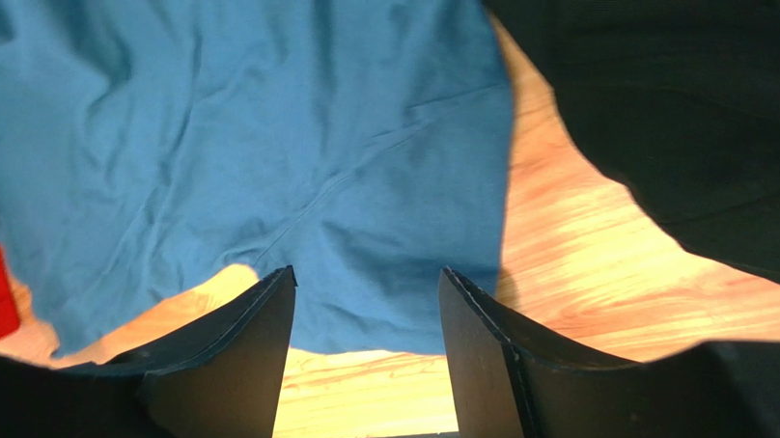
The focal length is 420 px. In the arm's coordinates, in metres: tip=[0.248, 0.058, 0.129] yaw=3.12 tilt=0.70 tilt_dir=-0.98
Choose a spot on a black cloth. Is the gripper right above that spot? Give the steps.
Black cloth: pixel (661, 68)
Spot straight below the gripper: (453, 201)
Offset right in the picture ≈ 0.087 m
Offset up in the picture ≈ 0.072 m
Picture right, in the arm's axes = (cos(yaw), sin(yaw)) = (cos(3.12), sin(3.12)) = (-1.000, 0.022)
Picture up, in the arm's axes = (-sin(yaw), cos(yaw)) = (-0.022, -1.000)
Move = offset right × picture right + offset up × picture up = 0.087 × (-1.000, 0.022) + 0.072 × (-0.022, -1.000) = (-0.089, -0.070) m
Target = tip + move = (0.248, 0.058) + (-0.089, -0.070) = (0.159, -0.012) m
Length of the move = √((-0.089)² + (-0.070)²) = 0.113 m
Lined up (within 0.02 m)? 0.113 ≥ 0.02, so no
